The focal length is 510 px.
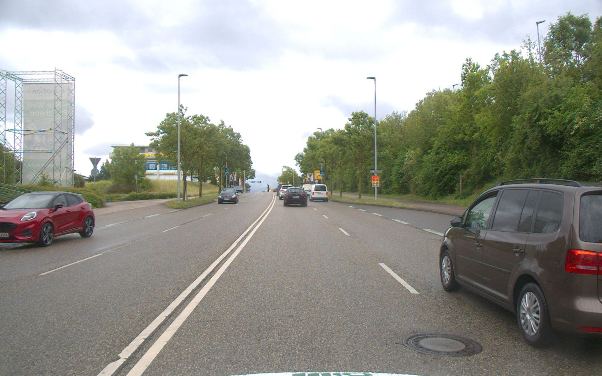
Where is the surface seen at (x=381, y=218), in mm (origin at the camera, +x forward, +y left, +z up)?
(24720, -3679, -1579)

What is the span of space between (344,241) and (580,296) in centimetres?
1015

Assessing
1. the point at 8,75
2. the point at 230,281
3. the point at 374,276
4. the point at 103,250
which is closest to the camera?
the point at 230,281

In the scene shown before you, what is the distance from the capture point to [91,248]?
43.9 ft

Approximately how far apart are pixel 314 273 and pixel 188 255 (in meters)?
3.60

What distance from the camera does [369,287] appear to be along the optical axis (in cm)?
773

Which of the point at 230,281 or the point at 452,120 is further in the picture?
the point at 452,120

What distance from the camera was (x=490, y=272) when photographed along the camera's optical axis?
6133 millimetres

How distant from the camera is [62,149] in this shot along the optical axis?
40.9 metres

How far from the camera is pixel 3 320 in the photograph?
19.8ft

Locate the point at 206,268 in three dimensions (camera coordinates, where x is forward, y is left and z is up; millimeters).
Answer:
(9385, 1841, -1486)

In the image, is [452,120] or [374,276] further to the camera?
[452,120]

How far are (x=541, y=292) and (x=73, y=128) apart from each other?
4191 centimetres

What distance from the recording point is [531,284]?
5.17m

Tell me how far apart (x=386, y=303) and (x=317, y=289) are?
1203 mm

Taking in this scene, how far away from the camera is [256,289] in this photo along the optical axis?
24.7 feet

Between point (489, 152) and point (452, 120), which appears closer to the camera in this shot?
point (489, 152)

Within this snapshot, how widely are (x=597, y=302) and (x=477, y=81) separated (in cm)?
3535

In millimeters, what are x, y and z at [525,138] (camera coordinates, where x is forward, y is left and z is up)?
(25565, -11065, 2230)

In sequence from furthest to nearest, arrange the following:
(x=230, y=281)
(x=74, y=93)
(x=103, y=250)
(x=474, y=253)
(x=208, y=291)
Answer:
(x=74, y=93) → (x=103, y=250) → (x=230, y=281) → (x=208, y=291) → (x=474, y=253)

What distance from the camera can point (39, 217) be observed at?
1420 cm

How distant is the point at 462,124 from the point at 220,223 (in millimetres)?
24361

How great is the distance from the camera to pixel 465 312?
20.9 feet
